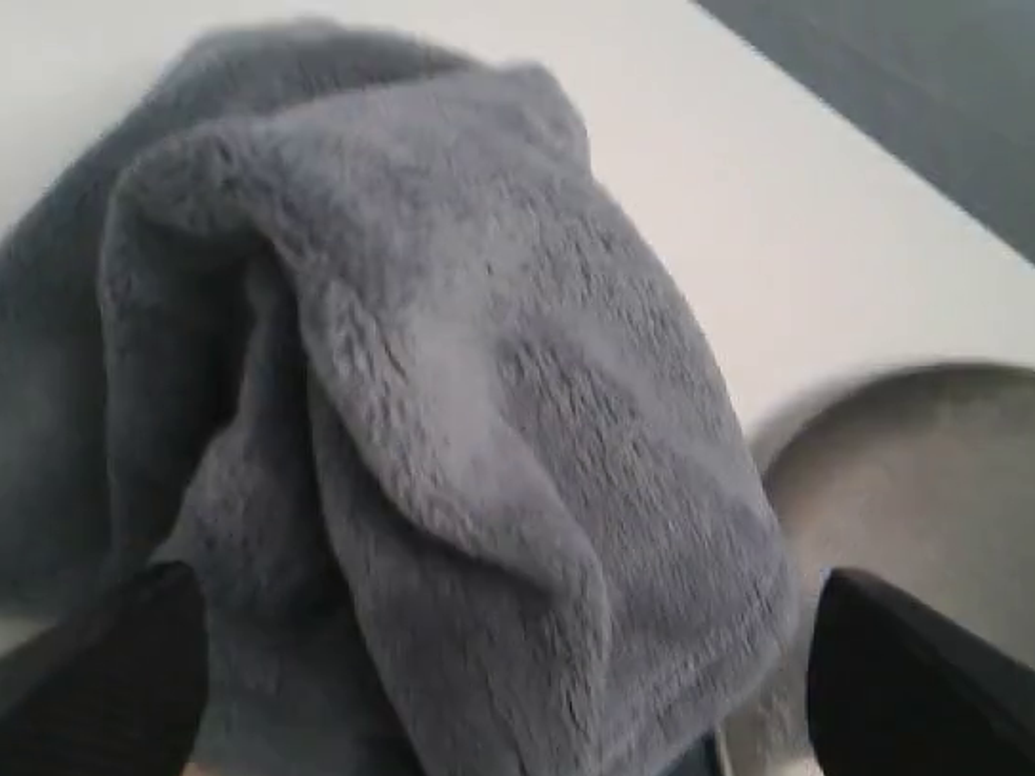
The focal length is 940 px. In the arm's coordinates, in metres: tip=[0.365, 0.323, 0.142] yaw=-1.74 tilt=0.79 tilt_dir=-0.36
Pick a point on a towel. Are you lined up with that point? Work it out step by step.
Towel: at (332, 342)
Where the gripper would land if lowered straight down: (443, 726)
Error right in the picture ≈ -0.026 m
Error up in the picture ≈ 0.057 m
Picture right, in the arm's axes = (cos(yaw), sin(yaw)) = (cos(-1.74), sin(-1.74)) = (-0.168, -0.986)
Picture up, in the arm's axes = (-sin(yaw), cos(yaw)) = (0.986, -0.168)
Move = error right × picture right + error up × picture up = -0.026 × (-0.168, -0.986) + 0.057 × (0.986, -0.168) = (0.061, 0.016) m
New position = tip + move = (0.365, 0.323) + (0.061, 0.016) = (0.426, 0.339) m
Distance to move = √(0.061² + 0.016²) = 0.063 m
Lined up (within 0.02 m)? 0.063 ≥ 0.02, so no
